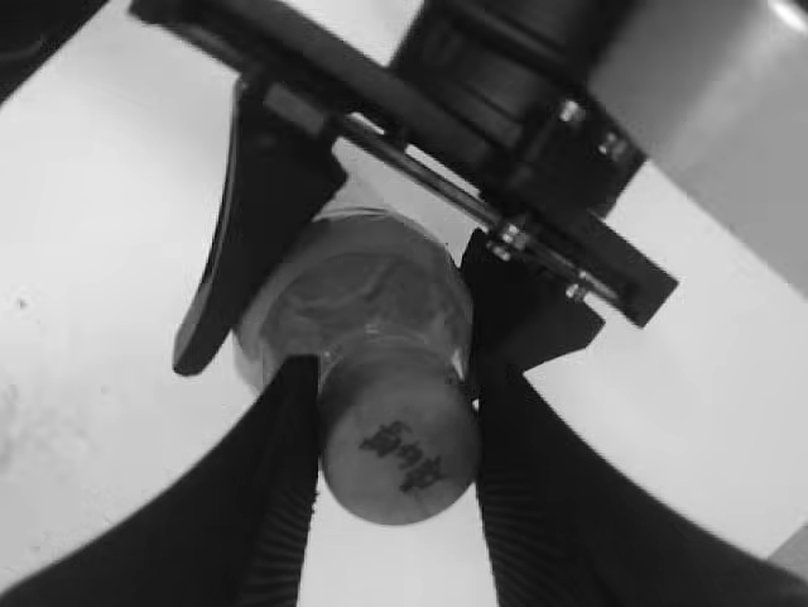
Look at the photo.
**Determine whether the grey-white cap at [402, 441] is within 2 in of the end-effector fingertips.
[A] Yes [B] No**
[A]

